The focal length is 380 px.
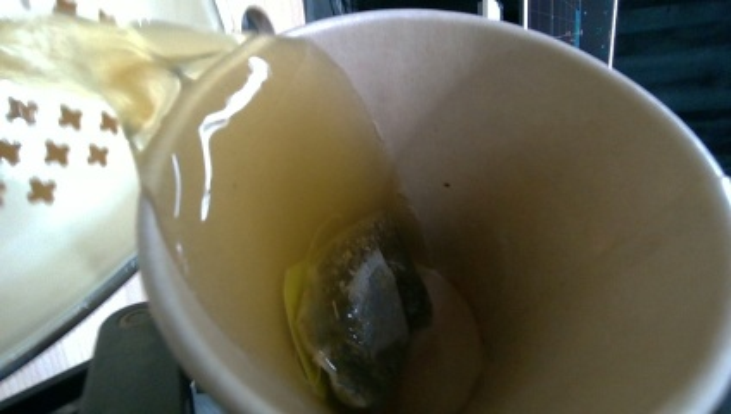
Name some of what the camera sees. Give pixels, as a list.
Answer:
- strainer [54, 156]
- wet tea bag [362, 318]

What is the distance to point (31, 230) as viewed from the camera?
0.186 meters

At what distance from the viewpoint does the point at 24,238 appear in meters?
0.184

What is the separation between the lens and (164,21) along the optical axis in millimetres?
246

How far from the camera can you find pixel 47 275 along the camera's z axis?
7.59 inches

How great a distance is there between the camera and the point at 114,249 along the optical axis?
0.224m
